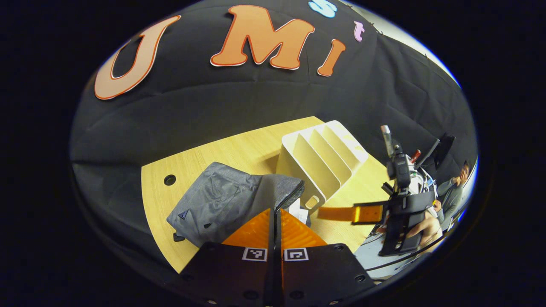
What depth would a depth sensor at the camera report for the schoolbag seen at (x=217, y=204)? In inches, please. The depth is 14.1 inches.
What depth would a depth sensor at the camera report for the tabletop seen at (x=204, y=160)? In inches, please. The depth is 20.7 inches.
What depth would a depth sensor at the camera report for point (x=172, y=163)? In inches, please. The depth is 18.6 inches.
What depth would a depth sensor at the camera report for point (x=288, y=121)? In inches, please. The depth is 32.7 inches.
What depth would a depth sensor at the camera report for point (x=181, y=212)? In inches, please. The depth is 12.2 inches.
What depth would a depth sensor at the camera report for point (x=273, y=133)? In inches, please. The depth is 28.4 inches.
